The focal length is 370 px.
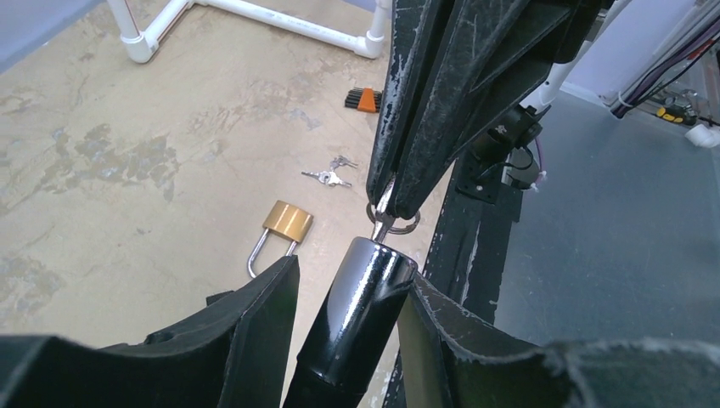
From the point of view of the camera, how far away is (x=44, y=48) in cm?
58.8

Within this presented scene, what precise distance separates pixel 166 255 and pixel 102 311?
0.09 meters

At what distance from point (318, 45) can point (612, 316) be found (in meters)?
0.68

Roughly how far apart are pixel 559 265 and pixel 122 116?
2.320 feet

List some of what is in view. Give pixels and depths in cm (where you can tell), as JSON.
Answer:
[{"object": "key ring", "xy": [407, 228]}, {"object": "small silver key", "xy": [383, 219], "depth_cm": 10.9}]

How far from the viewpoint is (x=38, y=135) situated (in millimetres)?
513

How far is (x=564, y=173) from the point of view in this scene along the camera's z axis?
65.3cm

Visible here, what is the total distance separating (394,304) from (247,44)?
698 millimetres

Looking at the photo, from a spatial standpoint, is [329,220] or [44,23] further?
[44,23]

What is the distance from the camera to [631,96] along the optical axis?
0.73 m

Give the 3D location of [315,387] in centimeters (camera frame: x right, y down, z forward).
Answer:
(-1.3, 4.6, 9.3)

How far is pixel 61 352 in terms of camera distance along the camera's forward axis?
0.04m

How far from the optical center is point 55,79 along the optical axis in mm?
563

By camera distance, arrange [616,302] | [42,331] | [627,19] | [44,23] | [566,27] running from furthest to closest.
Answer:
[627,19] > [44,23] > [616,302] > [42,331] > [566,27]

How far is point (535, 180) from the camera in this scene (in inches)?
24.48

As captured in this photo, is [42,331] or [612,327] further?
[612,327]

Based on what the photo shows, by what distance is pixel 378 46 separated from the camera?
2.260ft

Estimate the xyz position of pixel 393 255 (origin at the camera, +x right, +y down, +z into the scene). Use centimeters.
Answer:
(0.8, 1.3, 10.2)
